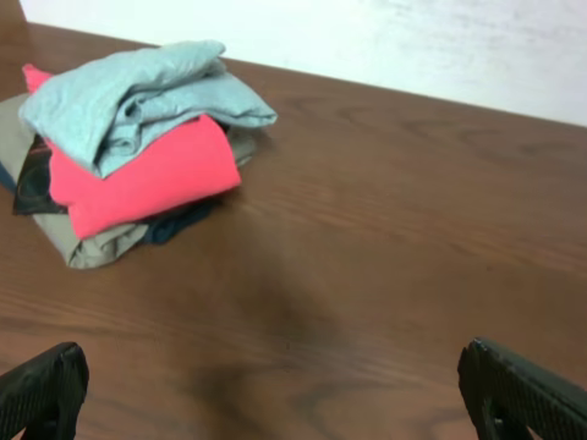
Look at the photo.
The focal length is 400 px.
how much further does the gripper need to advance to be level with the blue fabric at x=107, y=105 0.292 m forward.
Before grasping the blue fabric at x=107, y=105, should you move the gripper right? No
